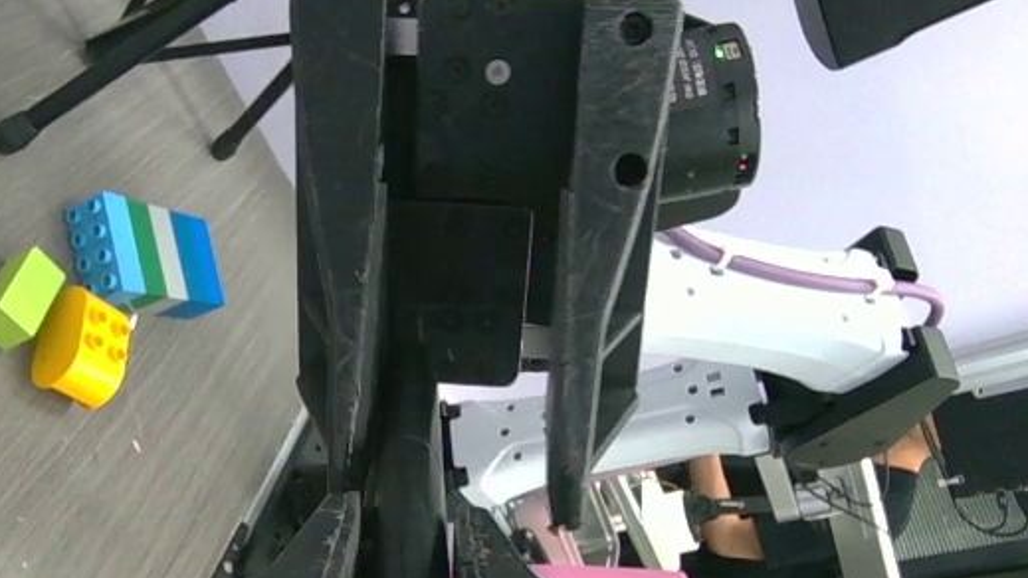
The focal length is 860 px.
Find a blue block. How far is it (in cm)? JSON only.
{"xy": [98, 218], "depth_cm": 51.4}
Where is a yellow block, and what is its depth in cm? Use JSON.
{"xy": [80, 357], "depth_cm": 45.4}
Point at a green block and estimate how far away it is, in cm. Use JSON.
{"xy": [10, 311], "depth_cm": 43.8}
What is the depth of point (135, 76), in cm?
62.6
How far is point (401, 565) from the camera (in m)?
0.119
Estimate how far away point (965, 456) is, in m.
0.957
